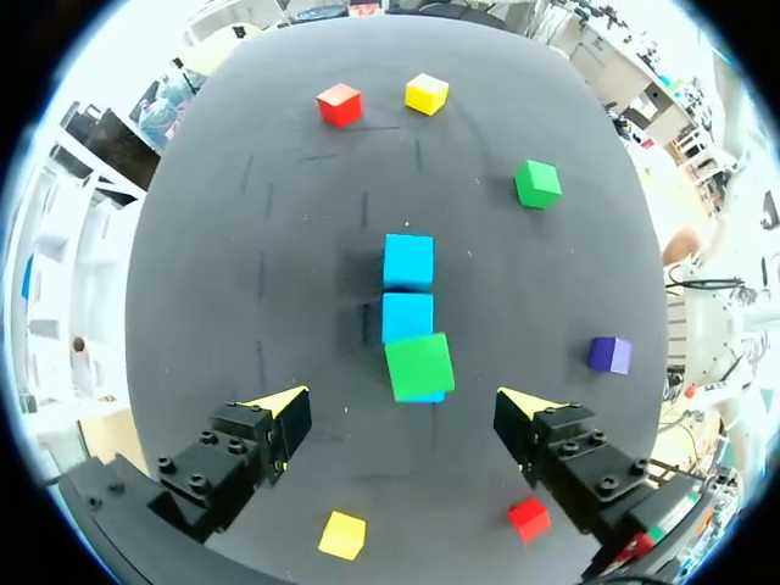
Scanning upward from the bottom edge of the image, which of the green cube located at x=418, y=360 or the red cube located at x=339, y=102 do you hit first?
Answer:
The green cube
Moving straight at a fixed speed, which of the green cube located at x=418, y=360 or the yellow cube located at x=427, y=92 would take the camera fewer seconds to touch?
Answer:
The green cube
